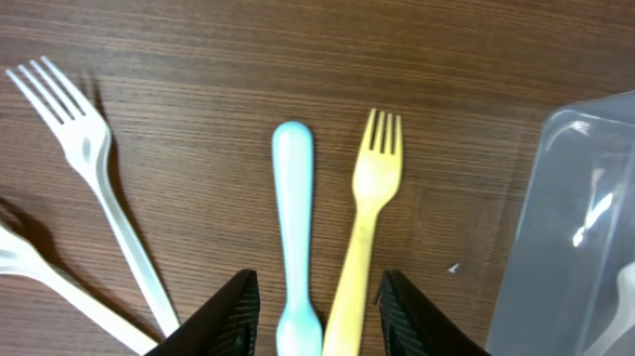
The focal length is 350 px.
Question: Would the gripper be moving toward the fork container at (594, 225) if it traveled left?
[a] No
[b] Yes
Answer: [a]

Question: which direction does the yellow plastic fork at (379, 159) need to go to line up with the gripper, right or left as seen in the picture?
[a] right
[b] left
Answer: [b]

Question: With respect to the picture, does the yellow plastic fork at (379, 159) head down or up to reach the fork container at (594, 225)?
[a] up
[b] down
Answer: [b]

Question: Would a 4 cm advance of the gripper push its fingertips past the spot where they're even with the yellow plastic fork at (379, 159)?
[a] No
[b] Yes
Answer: [a]

